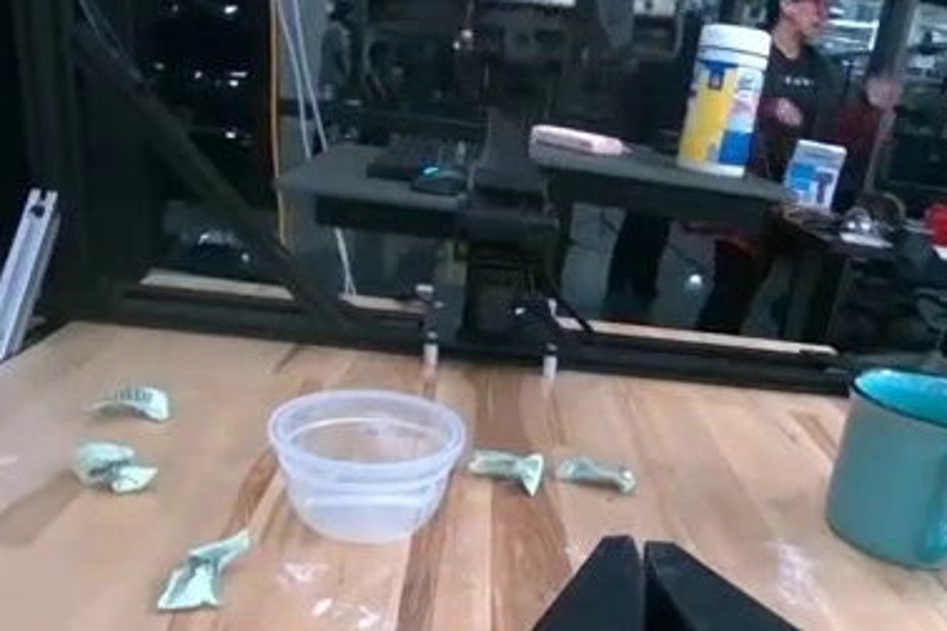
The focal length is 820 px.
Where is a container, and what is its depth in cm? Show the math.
Pixel: (367, 502)
Edges: (281, 466), (452, 466)
Size in pixels = 452 - 281 = 171 px
True size ≈ 8.7 cm
Depth = focal length * true size / size in pixels = 820 * 8.7 / 171 = 41.7 cm
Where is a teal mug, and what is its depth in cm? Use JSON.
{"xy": [935, 436], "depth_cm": 45.7}
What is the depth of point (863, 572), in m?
0.48
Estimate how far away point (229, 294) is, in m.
0.76
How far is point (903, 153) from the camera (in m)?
3.43
